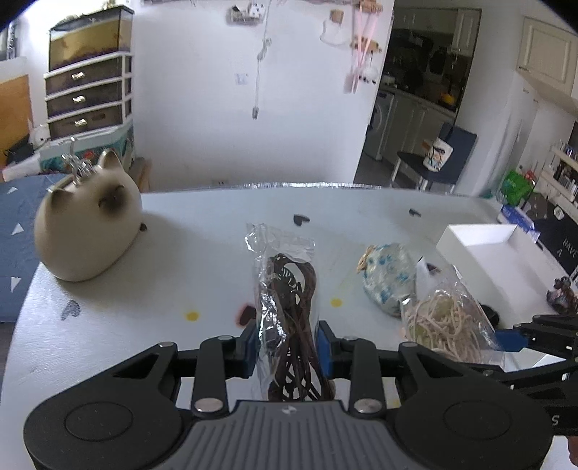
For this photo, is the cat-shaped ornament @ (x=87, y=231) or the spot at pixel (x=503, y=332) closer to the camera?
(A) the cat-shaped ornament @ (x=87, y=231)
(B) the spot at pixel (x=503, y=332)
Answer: B
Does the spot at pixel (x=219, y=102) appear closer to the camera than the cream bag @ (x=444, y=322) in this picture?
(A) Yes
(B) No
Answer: B
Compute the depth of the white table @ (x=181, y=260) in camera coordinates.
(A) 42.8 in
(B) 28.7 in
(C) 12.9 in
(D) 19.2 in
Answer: C
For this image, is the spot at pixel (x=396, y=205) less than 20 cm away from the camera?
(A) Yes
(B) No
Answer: B
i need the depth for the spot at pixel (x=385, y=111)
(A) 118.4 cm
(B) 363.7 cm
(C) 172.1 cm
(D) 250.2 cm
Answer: D
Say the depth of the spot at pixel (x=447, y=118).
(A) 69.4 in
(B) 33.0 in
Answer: A
